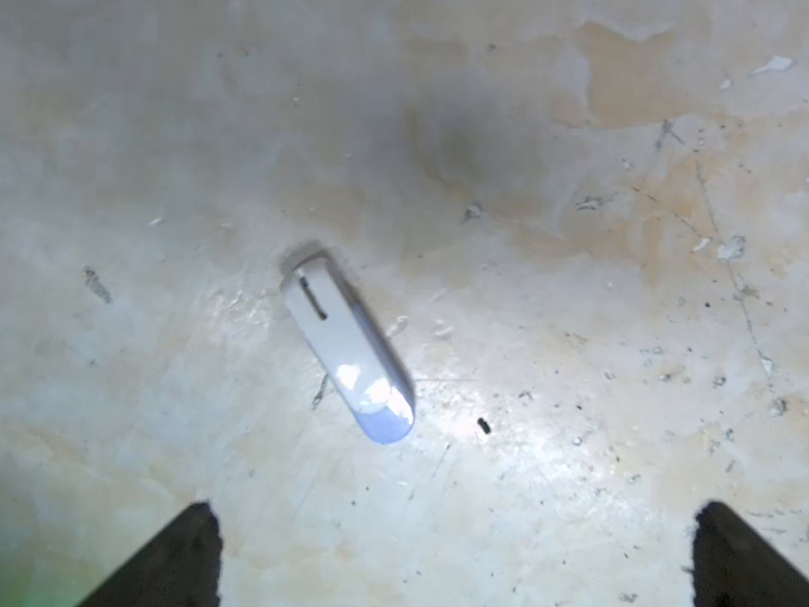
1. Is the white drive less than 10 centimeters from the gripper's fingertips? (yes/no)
Yes.
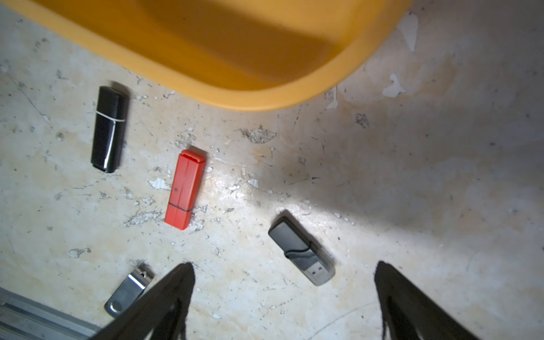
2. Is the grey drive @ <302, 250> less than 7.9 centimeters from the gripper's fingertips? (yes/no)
Yes.
